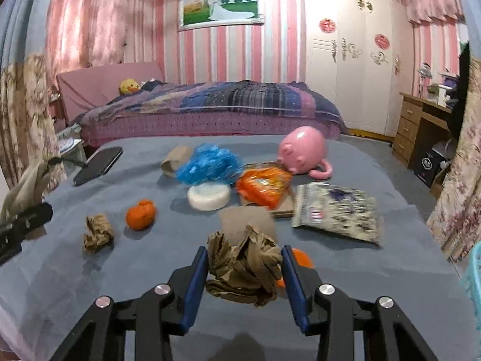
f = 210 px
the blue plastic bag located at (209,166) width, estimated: 5.5cm.
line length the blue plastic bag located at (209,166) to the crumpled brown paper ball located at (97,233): 16.7cm.
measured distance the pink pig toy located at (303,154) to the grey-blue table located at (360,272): 20.5cm.
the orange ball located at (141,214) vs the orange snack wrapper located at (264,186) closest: The orange ball.
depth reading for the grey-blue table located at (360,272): 17.9cm.
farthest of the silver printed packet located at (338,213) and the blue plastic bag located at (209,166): The blue plastic bag.
